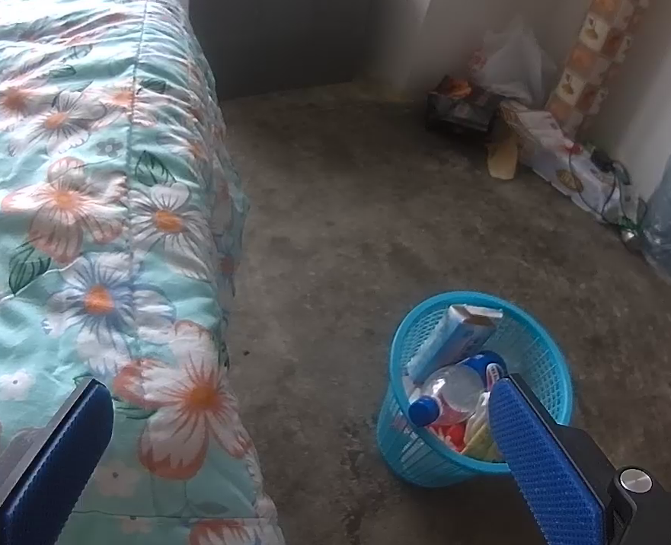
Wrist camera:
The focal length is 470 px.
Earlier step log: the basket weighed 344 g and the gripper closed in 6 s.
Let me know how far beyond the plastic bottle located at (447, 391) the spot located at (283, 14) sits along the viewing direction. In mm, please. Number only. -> 550
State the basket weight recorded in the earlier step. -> 344 g
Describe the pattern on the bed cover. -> Large flowers and leaves
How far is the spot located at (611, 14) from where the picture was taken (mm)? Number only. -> 1019
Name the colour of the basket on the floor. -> Bright blue
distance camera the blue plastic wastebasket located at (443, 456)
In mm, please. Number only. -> 507
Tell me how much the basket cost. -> Can't tell from the photo
